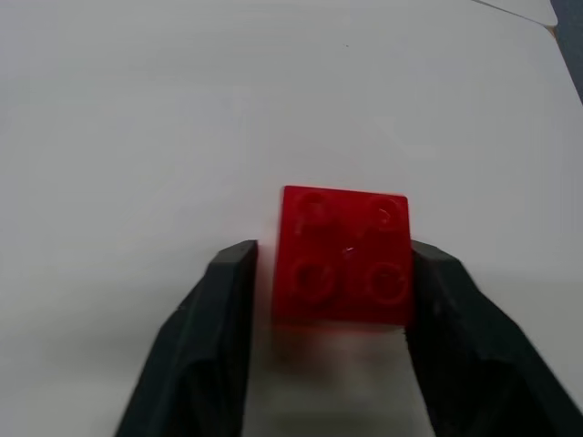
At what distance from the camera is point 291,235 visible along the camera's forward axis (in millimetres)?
82

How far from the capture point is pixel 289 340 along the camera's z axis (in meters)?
0.091

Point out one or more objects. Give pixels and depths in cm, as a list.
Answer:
- red brick (343,254): 7.9 cm

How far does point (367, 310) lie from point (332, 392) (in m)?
0.025

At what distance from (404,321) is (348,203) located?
0.029m

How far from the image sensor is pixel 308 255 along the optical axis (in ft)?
0.261

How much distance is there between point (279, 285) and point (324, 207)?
21mm

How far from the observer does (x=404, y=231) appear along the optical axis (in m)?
0.082

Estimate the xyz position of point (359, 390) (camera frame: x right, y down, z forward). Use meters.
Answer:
(0.018, 0.042, 0.087)

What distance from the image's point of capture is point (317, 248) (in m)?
0.080

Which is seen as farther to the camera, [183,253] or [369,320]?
[183,253]

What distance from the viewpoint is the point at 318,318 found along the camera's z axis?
0.076 metres

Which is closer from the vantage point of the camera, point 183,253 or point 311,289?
point 311,289

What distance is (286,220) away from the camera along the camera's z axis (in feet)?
0.276

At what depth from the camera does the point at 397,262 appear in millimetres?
79

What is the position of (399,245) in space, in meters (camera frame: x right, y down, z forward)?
(0.025, 0.006, 0.081)
